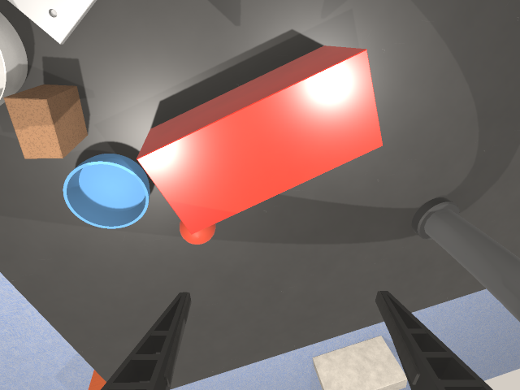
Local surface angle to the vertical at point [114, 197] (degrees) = 90
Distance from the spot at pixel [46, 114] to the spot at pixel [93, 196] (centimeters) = 15.2
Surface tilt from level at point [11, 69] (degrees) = 84
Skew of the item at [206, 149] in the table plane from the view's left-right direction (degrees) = 22
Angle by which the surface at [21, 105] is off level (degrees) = 0
